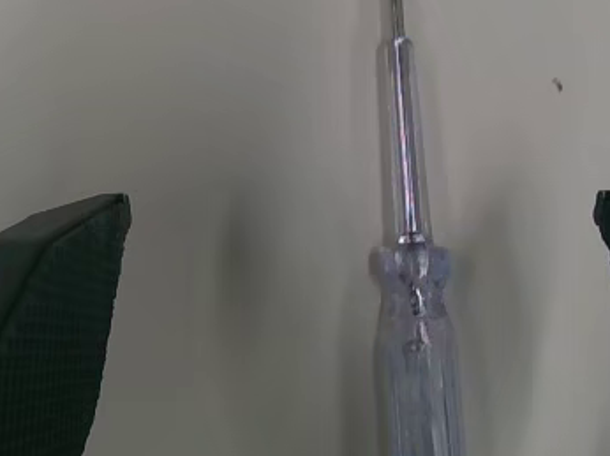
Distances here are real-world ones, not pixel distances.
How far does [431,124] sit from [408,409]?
0.165ft

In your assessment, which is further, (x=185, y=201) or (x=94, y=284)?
(x=185, y=201)

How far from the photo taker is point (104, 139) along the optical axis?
4.62 inches

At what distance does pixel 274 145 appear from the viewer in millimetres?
122

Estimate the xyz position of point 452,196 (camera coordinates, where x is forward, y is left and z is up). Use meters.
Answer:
(0.125, -0.027, 0.006)

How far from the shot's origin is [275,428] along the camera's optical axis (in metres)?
0.115

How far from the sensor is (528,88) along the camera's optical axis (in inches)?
5.10

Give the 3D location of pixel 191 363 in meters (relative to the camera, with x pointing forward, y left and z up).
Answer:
(0.114, 0.018, -0.022)

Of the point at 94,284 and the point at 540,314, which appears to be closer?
the point at 94,284

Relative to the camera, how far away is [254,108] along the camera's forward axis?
0.123 m

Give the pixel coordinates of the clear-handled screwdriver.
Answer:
(409, 321)

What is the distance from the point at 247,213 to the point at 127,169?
22 mm

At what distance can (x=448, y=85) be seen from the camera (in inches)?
5.03

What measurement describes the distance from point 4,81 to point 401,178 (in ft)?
0.232

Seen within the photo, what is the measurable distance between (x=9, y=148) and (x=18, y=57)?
0.016 metres

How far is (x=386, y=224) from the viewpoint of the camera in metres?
0.123

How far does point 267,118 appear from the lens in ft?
0.402
